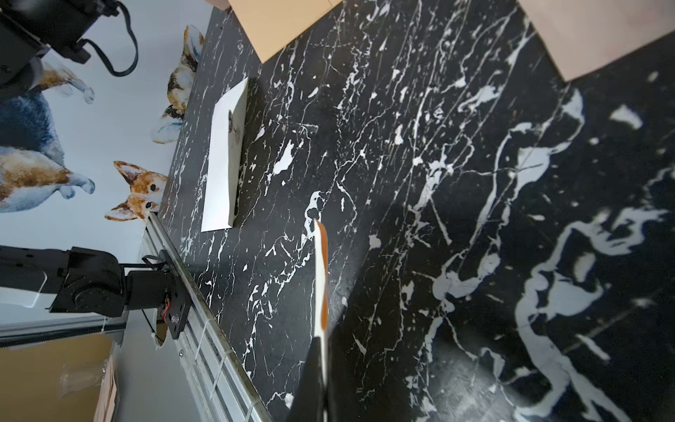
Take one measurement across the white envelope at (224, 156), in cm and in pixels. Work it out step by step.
Physical size ≈ 21.7 cm
Edges: (217, 229), (231, 88)
Apparent size = sqrt((231 - 217)^2 + (229 - 88)^2) = 142 px
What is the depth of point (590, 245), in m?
0.105
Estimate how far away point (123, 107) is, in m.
0.565
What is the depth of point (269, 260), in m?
0.261
